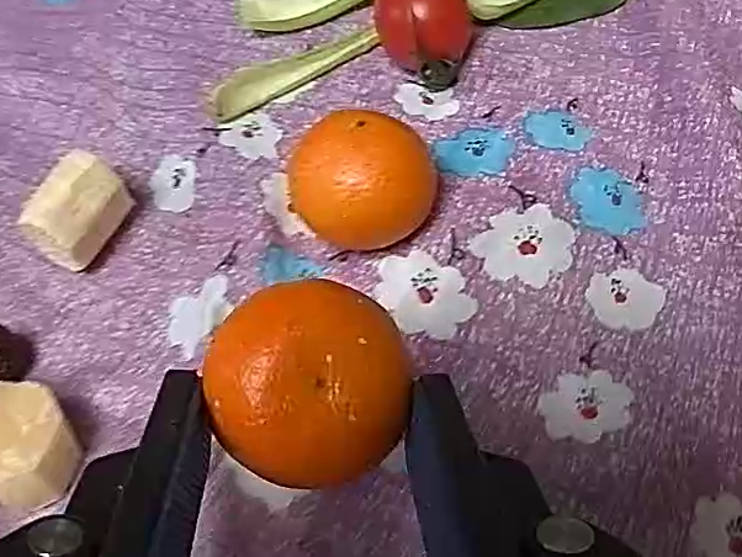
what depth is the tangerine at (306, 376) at 10.9 cm
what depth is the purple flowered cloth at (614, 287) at 17.0 cm
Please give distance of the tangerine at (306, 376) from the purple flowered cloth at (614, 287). 9.6 cm
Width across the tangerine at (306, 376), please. 3.1 cm
